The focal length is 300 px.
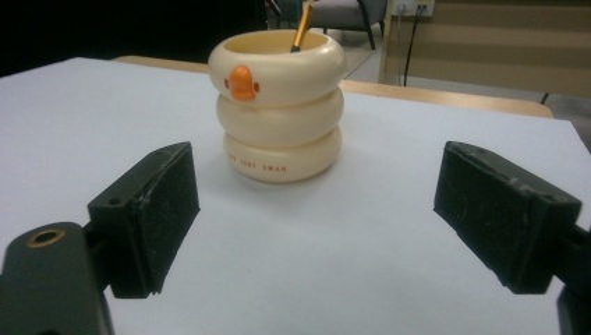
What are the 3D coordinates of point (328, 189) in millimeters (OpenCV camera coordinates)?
(26, 17, 237)

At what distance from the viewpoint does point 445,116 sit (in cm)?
33.0

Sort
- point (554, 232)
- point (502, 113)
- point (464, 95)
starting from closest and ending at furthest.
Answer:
point (554, 232) < point (502, 113) < point (464, 95)

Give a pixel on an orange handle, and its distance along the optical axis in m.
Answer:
(301, 27), 0.235 m

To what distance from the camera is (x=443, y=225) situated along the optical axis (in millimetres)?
201

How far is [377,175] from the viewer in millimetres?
250

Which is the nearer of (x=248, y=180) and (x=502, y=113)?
(x=248, y=180)

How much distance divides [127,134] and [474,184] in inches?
13.10

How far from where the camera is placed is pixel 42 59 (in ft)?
3.19

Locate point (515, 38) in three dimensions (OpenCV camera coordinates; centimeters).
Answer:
(88.6, -51.8, 121.0)

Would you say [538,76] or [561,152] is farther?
[538,76]

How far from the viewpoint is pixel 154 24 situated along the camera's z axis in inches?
52.91

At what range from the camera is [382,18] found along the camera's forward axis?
3.45 m

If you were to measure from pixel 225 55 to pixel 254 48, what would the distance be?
56mm

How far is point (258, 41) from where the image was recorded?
25.5 cm

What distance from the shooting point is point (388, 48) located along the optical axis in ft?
4.77

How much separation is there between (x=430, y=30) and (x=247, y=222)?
4.695 ft

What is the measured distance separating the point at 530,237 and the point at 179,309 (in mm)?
160
